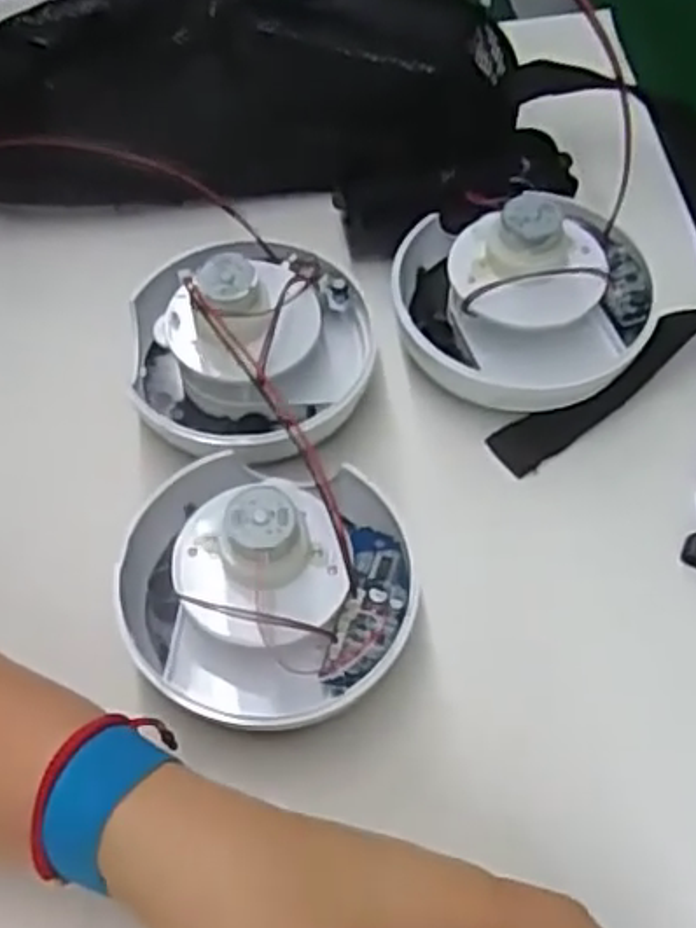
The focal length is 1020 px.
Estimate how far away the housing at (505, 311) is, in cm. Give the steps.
Opposite edges: (393, 304), (652, 304)
Real size ≈ 11.0 cm
Size in pixels = 652 - 393 = 259 px
Depth = focal length · real size / size in pixels = 1020 · 11.0 / 259 = 43.3 cm
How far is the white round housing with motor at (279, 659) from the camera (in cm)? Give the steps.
Opposite edges: (115, 593), (418, 593)
Real size ≈ 10.9 cm
Size in pixels = 418 - 115 = 303 px
Depth = focal length · real size / size in pixels = 1020 · 10.9 / 303 = 36.7 cm
